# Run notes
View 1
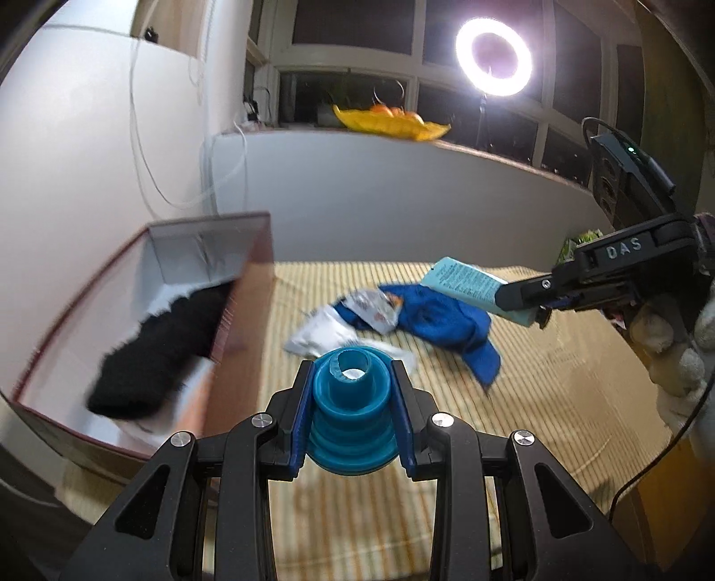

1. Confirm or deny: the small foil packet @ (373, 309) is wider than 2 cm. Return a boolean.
True
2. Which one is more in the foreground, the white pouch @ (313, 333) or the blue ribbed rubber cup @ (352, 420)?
Closer: the blue ribbed rubber cup
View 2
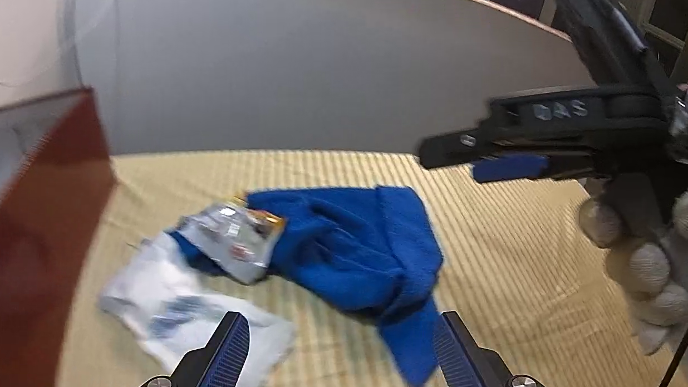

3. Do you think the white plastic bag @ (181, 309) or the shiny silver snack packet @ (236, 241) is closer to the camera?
Should be the white plastic bag.
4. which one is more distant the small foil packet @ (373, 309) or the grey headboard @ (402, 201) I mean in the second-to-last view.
The grey headboard.
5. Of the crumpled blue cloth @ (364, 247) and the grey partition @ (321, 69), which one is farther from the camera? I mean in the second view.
That's the grey partition.
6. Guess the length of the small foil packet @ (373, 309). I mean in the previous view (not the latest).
Roughly 6.5 cm.
